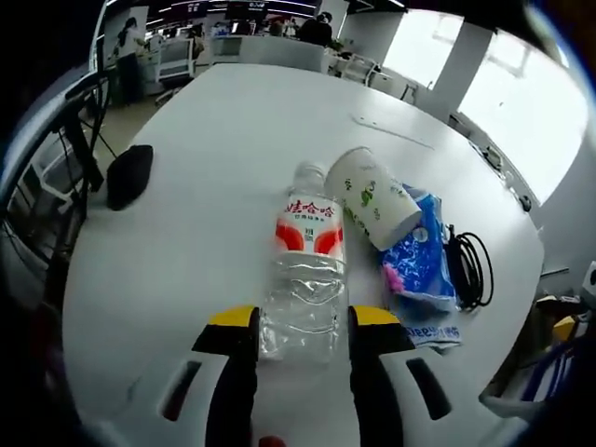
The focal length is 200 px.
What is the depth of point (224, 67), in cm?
57.3
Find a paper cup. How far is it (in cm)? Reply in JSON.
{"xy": [373, 197], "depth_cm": 16.3}
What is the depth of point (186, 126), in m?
0.26
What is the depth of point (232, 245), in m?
0.16
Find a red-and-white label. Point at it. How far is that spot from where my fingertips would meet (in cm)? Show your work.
Where the fingertips would meet: at (300, 297), depth ~ 12.4 cm
Red-and-white label: at (309, 228), depth ~ 12.3 cm
Forward = object depth - fingertip depth = 12.3 - 12.4 = -0.1 cm
Right of the fingertips ~ 0.6 cm
Down from the fingertips ~ -4.6 cm
Distance = sqrt(forward**2 + right**2 + down**2) = sqrt((-0.1)**2 + 0.6**2 + (-4.6)**2) = 4.6 cm
